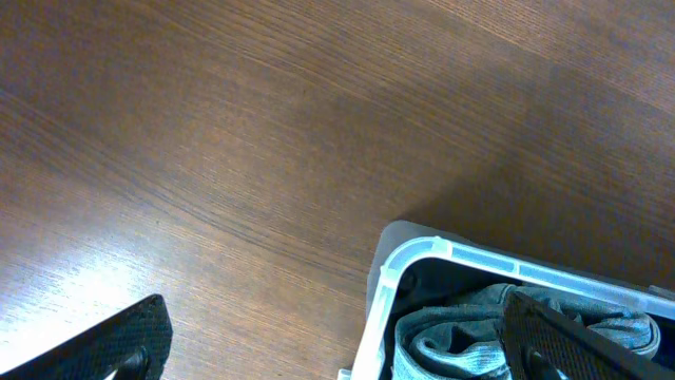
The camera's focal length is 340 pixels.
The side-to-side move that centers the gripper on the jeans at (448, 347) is 6.9 cm to the right.
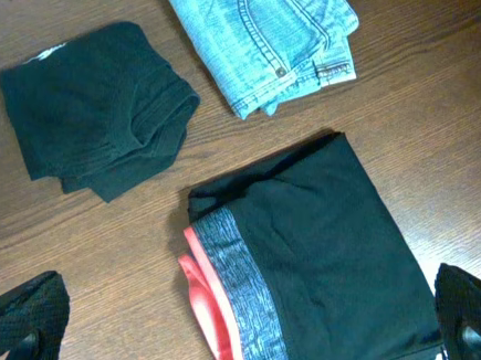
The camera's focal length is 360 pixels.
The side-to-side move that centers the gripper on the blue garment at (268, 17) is 2.9 cm to the right.
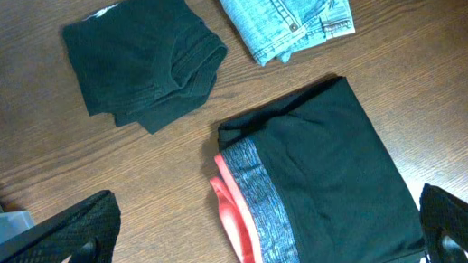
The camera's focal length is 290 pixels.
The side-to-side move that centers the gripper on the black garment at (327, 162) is 7.8 cm to the right.
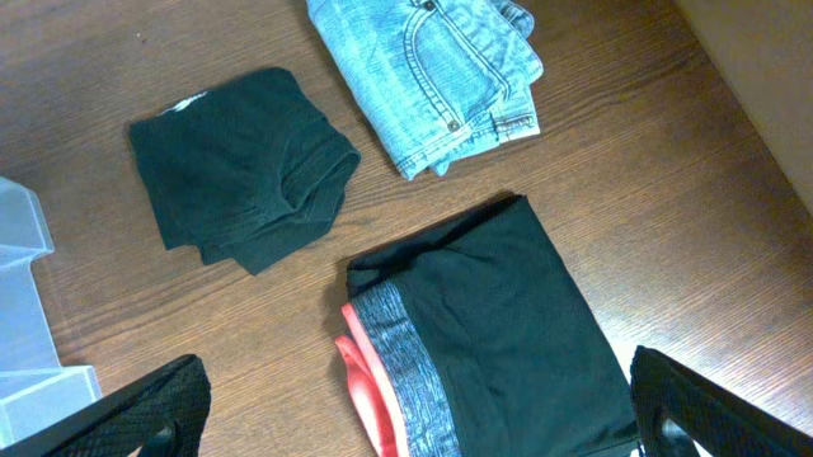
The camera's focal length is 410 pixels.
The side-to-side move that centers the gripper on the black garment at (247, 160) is 12.9 cm to the left.
